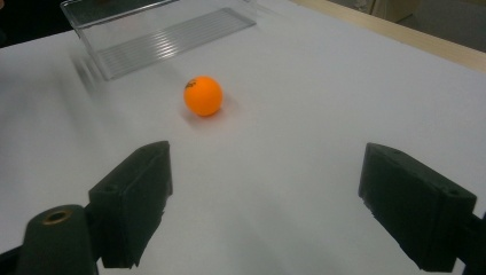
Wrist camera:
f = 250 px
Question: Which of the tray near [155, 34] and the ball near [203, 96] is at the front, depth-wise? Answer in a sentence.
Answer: Checking the tray near [155, 34] against the ball near [203, 96], the one with less depth is the ball.

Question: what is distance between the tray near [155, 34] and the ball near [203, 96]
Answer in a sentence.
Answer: The real-world distance between the tray near [155, 34] and the ball near [203, 96] is approximately 226mm.

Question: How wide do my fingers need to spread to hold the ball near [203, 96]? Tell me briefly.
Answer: The true width of the ball near [203, 96] is 39mm.

